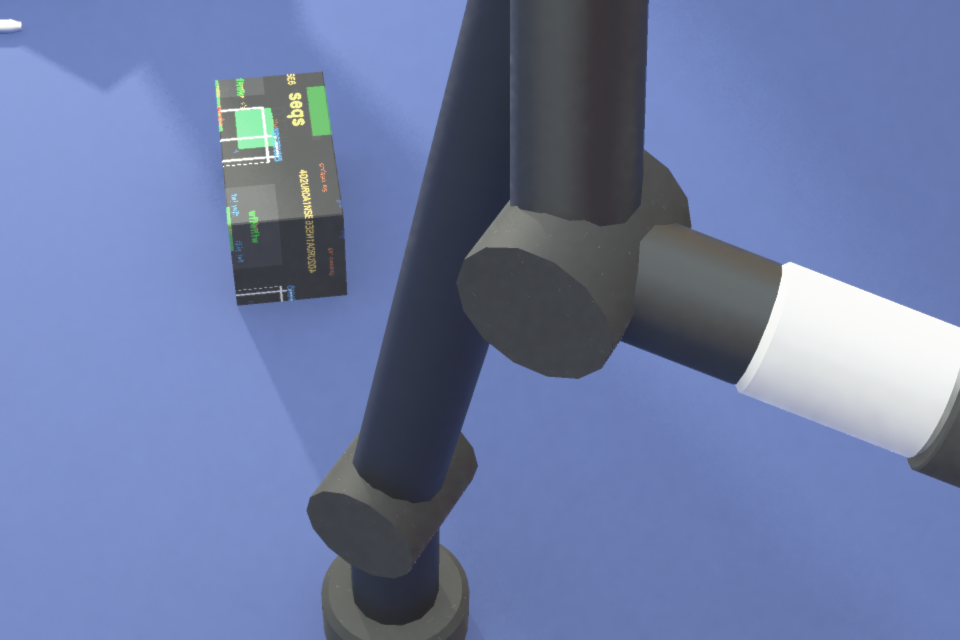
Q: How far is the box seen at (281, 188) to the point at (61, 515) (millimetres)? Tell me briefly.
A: 240 millimetres
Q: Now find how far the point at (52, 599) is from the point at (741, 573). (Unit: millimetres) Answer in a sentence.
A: I get 388 millimetres.
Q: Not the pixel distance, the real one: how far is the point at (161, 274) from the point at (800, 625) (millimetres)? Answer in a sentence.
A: That's roughly 463 millimetres.
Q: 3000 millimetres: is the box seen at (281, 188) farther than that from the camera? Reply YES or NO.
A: NO
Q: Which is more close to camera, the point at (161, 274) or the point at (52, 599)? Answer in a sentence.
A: That would be the point at (52, 599).
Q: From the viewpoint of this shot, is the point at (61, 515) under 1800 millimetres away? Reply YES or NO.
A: YES
